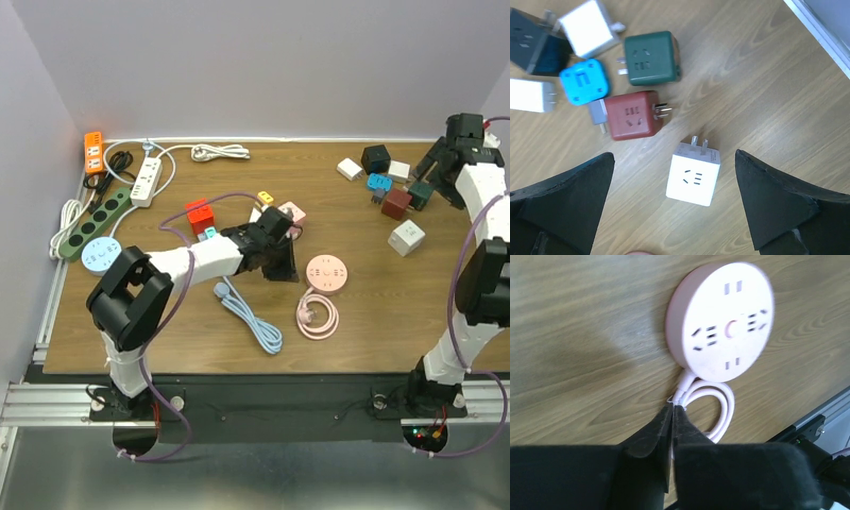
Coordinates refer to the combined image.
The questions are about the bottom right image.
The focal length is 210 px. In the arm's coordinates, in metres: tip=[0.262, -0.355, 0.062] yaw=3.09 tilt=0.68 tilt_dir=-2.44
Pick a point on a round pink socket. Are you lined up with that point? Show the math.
Round pink socket: at (722, 321)
Where the gripper would land if it went straight down: (646, 382)
Error right in the picture ≈ 0.058 m
Error up in the picture ≈ 0.052 m
Picture right, in the arm's axes = (cos(yaw), sin(yaw)) = (cos(3.09), sin(3.09)) = (-0.999, 0.052)
Picture up, in the arm's axes = (-sin(yaw), cos(yaw)) = (-0.052, -0.999)
Move = error right · picture right + error up · picture up = 0.058 · (-0.999, 0.052) + 0.052 · (-0.052, -0.999) = (-0.061, -0.049) m
New position = tip + move = (0.262, -0.355) + (-0.061, -0.049) = (0.201, -0.404) m
Distance to move = √((-0.061)² + (-0.049)²) = 0.078 m
Lined up (within 0.02 m)? 0.078 ≥ 0.02, so no
